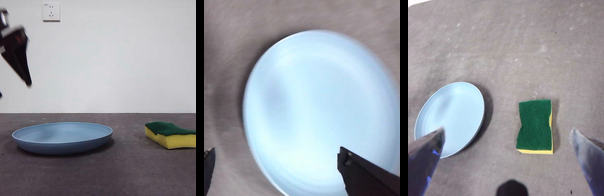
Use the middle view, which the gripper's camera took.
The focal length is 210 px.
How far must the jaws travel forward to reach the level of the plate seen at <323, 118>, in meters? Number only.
0.137

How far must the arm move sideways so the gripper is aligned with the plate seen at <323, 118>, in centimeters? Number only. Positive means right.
5.9

